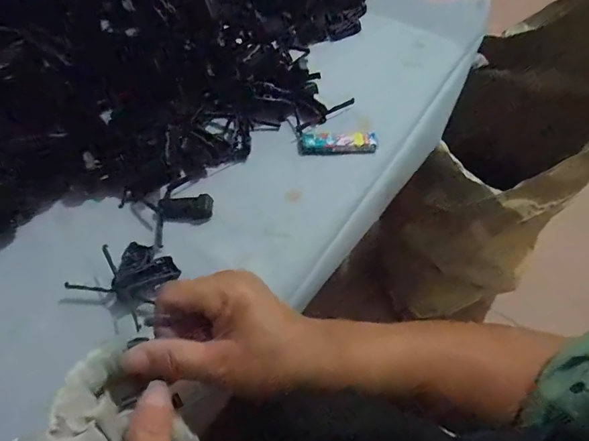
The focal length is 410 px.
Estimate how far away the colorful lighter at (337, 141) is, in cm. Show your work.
Endpoints: (297, 144), (377, 142)
Physical span ≈ 8.6 cm
Span in pixels = √((377 - 297)² + (144 - 142)²) = 80 px
Depth = focal length · physical span / span in pixels = 410 · 8.6 / 80 = 44.1 cm
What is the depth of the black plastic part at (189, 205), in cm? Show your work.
Endpoints: (158, 208), (213, 202)
Physical span ≈ 5.2 cm
Span in pixels = √((213 - 158)² + (208 - 202)²) = 55 px
Depth = focal length · physical span / span in pixels = 410 · 5.2 / 55 = 38.8 cm
